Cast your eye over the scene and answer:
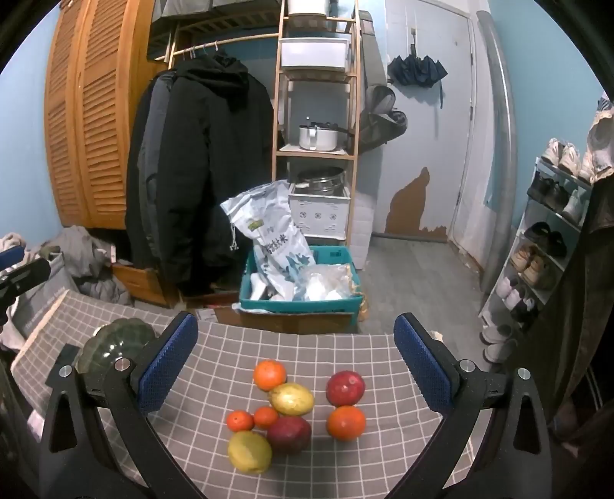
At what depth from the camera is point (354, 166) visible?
785 mm

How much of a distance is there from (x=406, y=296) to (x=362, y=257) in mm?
340

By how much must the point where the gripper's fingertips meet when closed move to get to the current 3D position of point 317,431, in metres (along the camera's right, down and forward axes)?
(0.036, 0.289, 0.200)

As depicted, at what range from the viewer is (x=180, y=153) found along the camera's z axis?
598mm

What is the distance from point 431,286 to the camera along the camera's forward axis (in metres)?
1.24

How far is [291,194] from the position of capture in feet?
2.63

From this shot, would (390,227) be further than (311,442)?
Yes

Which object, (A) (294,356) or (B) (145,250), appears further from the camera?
(B) (145,250)

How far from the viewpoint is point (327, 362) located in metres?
0.46

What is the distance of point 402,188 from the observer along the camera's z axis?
1.57 meters

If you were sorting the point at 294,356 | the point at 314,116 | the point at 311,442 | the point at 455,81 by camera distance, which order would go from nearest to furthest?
the point at 311,442 < the point at 294,356 < the point at 314,116 < the point at 455,81

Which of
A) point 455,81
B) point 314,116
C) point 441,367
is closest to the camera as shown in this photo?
point 441,367

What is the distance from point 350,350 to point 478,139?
67.99 inches

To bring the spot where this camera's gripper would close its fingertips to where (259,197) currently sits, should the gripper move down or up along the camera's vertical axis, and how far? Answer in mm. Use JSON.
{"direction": "up", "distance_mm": 187}

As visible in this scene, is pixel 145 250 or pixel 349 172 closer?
pixel 145 250

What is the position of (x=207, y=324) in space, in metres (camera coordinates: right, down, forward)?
(-0.210, 0.178, 0.509)

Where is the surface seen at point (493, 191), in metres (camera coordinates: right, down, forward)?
(1.356, -0.395, 1.183)

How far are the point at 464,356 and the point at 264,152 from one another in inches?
48.74

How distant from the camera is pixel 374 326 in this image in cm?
100.9

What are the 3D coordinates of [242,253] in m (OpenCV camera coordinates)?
(-0.184, 0.015, 0.786)

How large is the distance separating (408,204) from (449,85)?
992 millimetres

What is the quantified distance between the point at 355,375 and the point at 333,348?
0.345 ft

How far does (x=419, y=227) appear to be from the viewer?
1.71 m

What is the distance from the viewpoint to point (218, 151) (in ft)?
2.12

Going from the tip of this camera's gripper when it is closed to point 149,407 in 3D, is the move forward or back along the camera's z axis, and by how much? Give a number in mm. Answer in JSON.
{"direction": "back", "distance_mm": 73}

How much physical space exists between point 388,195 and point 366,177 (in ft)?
1.99

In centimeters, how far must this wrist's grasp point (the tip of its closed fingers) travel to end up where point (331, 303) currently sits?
53.9
